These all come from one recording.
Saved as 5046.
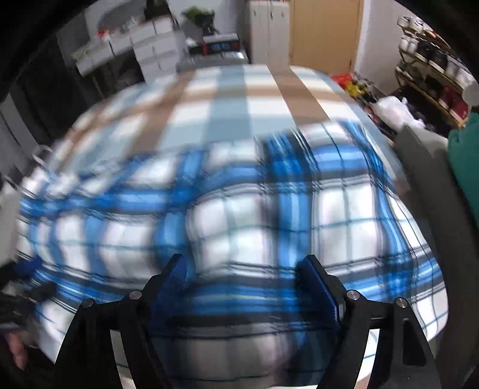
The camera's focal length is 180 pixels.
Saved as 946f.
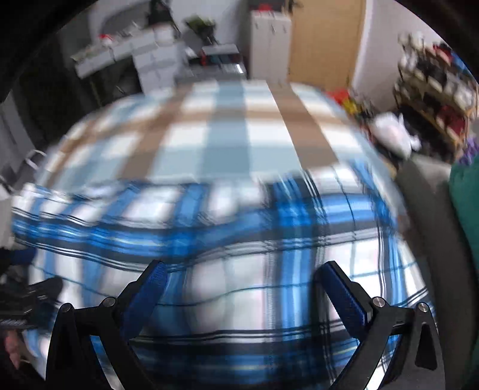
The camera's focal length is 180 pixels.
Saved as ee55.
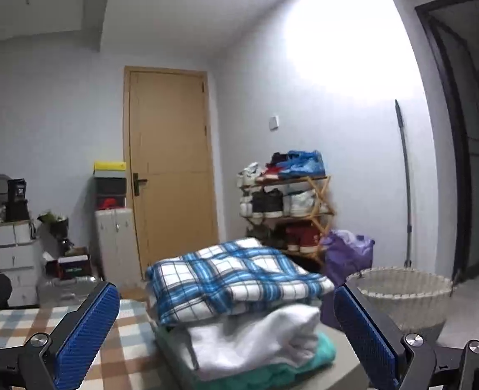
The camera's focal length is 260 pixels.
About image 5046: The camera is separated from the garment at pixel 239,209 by 4.9 inches.
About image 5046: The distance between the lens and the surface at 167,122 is 10.3 inches.
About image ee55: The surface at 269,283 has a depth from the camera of 13.2 inches.
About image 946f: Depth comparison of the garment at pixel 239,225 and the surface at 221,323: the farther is the garment at pixel 239,225.
